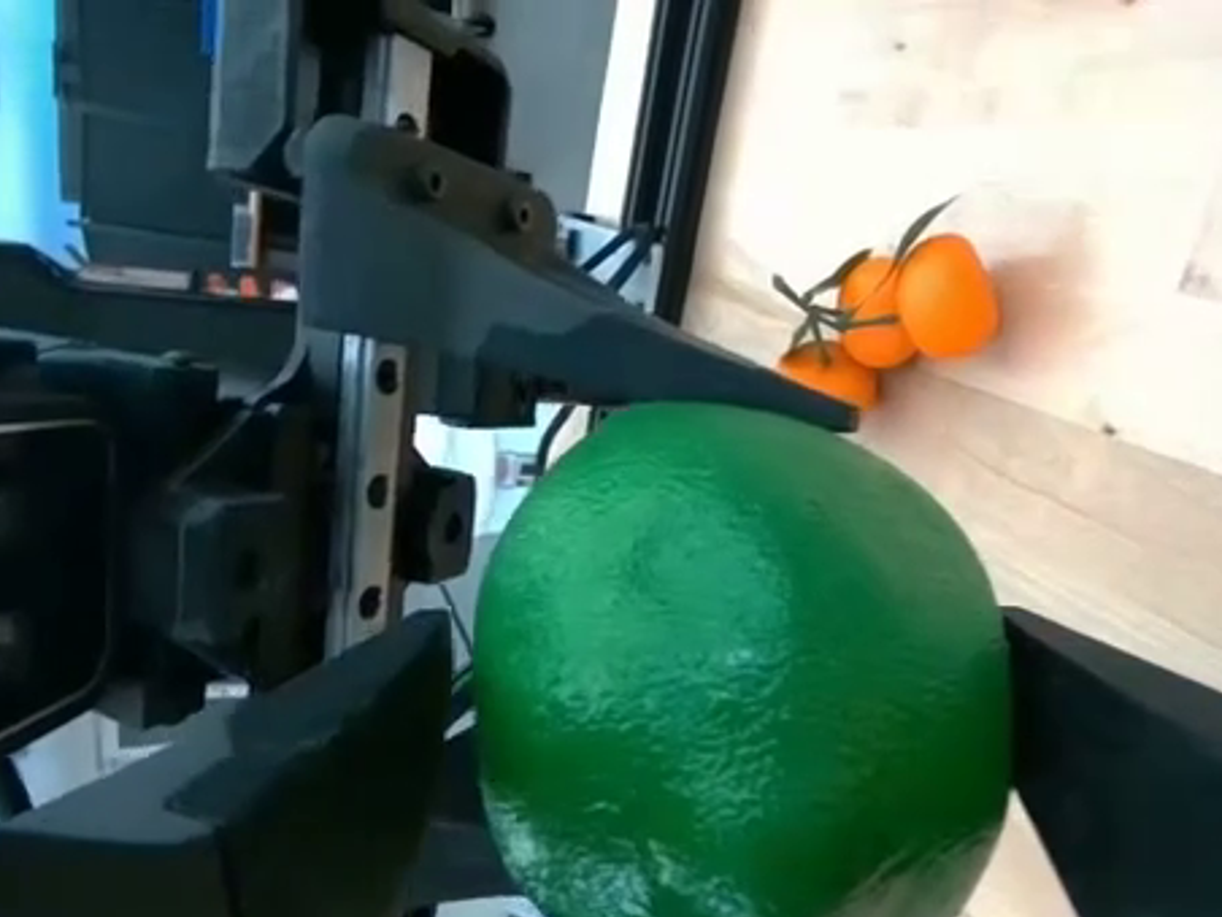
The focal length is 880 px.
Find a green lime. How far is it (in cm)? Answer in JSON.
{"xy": [742, 650], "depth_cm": 8.0}
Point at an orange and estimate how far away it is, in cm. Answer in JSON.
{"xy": [944, 298], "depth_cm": 30.3}
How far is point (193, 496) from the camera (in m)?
0.131
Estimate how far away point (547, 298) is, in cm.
12.2
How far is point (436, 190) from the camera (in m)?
0.130
